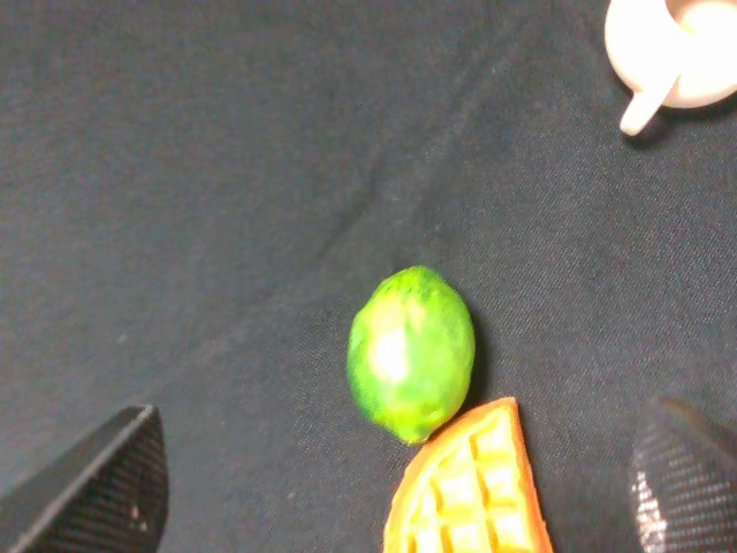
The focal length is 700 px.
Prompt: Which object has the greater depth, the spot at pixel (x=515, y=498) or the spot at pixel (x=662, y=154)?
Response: The spot at pixel (x=662, y=154).

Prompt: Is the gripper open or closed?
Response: Open.

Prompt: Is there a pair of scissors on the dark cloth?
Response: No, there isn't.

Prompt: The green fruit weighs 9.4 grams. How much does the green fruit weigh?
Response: 9.4 grams.

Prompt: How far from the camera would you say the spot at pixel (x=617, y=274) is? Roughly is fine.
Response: About 40 cm.

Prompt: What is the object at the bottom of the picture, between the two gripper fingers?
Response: It is a wedge-shaped piece of waffle, probably a toy.

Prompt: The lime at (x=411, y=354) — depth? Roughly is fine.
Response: About 34 cm.

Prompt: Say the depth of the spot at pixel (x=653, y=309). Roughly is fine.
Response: About 40 cm.

